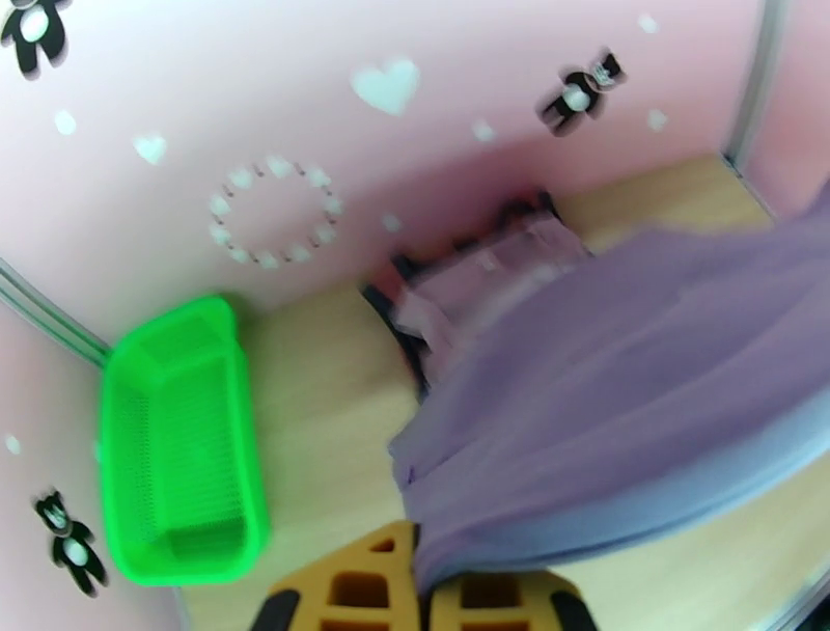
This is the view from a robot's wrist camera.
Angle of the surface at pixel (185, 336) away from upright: 10 deg
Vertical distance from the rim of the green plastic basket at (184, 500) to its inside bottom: 8.9 cm
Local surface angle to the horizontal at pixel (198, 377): 2 deg
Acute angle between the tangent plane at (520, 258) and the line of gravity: 86 deg
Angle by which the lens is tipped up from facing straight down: 31 deg
